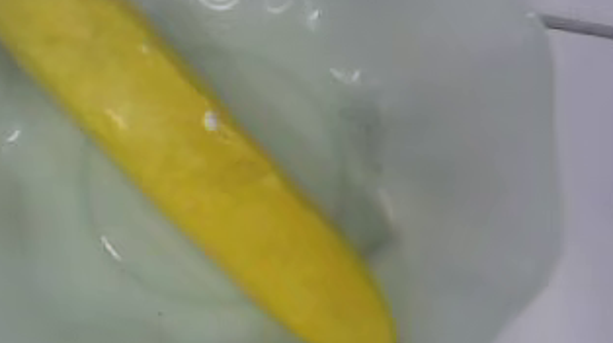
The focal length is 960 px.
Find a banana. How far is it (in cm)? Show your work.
Location: (61, 18)
Opposite edges: (96, 144), (181, 61)
Apparent size = sqrt((181 - 96)^2 + (144 - 61)^2) = 119 px
Real size ≈ 3.6 cm
Distance from the camera = focal length * real size / apparent size = 960 * 3.6 / 119 = 29.0 cm
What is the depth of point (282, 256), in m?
0.293
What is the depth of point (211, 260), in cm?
32.6
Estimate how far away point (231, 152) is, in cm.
29.6
